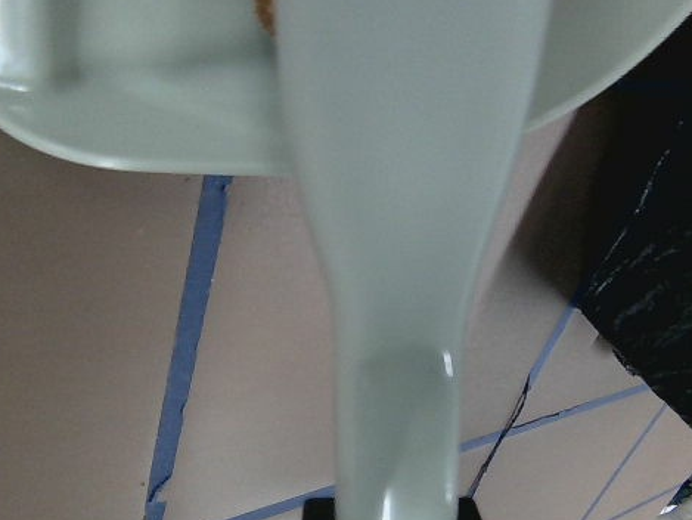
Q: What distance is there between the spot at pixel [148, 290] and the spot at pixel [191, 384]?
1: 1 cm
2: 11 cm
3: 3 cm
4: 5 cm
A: 4: 5 cm
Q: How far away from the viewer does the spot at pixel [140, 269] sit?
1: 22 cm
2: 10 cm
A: 1: 22 cm
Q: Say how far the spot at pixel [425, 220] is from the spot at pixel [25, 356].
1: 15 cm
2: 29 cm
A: 1: 15 cm
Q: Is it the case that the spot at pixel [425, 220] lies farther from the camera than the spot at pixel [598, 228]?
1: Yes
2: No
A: 2: No
